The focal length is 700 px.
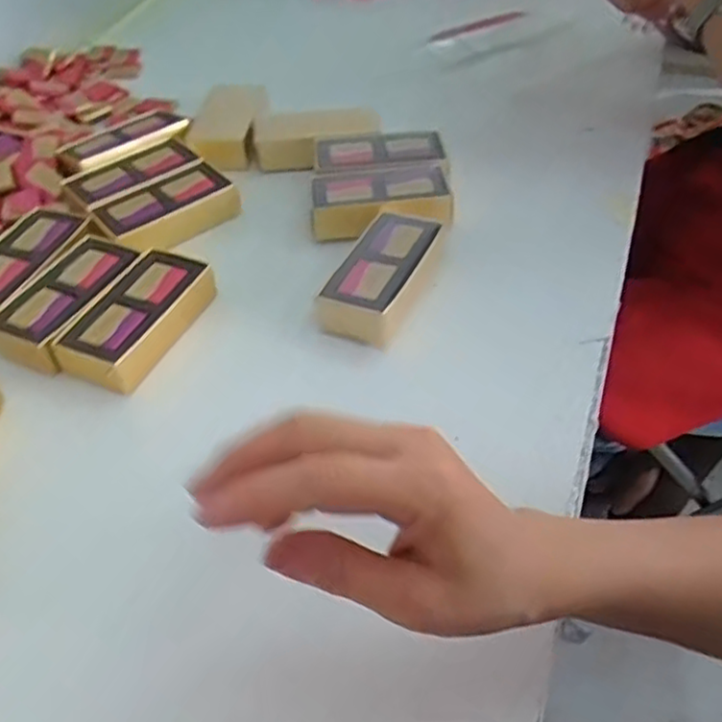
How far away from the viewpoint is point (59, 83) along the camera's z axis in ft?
2.58

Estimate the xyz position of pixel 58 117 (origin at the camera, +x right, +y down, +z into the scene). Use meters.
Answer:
(-0.304, -0.244, 0.700)

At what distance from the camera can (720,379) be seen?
73.7cm

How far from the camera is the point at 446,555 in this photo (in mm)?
238

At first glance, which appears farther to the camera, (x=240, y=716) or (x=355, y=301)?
(x=355, y=301)

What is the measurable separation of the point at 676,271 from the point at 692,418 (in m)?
0.19

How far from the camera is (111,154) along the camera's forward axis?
631mm

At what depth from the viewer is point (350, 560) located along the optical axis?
25.0 centimetres

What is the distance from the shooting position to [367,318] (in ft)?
1.59

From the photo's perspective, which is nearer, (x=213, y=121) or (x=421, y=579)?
(x=421, y=579)

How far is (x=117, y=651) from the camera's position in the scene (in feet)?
1.16

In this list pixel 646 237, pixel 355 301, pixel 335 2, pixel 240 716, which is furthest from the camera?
pixel 335 2

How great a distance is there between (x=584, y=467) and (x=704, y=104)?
114.9 centimetres

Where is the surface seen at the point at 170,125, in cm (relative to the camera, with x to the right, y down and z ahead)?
(-18.1, -22.4, 66.3)

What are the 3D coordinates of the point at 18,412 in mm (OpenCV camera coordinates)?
(-228, 34, 464)

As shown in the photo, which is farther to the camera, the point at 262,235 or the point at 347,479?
the point at 262,235

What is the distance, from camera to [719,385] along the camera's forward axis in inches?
29.16

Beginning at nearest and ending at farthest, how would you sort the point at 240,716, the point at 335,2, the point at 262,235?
the point at 240,716 < the point at 262,235 < the point at 335,2

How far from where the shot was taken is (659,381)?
73.7cm

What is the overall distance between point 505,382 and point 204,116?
1.341 ft

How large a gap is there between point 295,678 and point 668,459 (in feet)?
2.21

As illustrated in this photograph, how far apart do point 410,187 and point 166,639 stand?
1.263 feet

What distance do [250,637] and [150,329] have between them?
228mm
